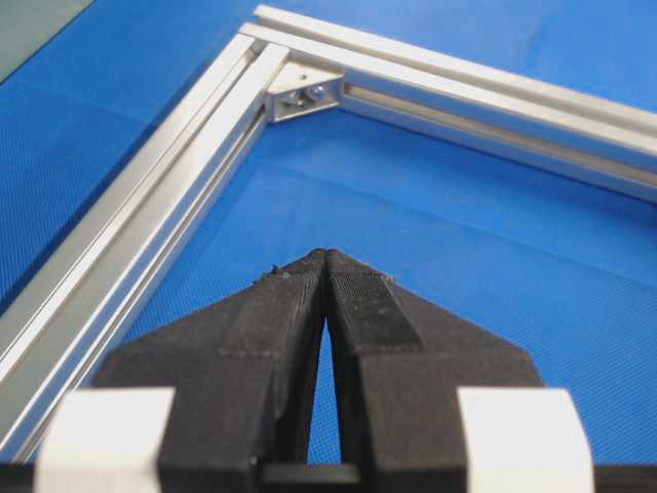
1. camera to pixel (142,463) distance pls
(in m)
0.06 m
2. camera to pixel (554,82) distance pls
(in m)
0.35 m
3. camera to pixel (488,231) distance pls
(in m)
0.28 m
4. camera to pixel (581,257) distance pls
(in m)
0.28 m
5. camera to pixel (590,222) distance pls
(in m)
0.29 m
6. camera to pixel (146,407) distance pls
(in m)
0.07 m
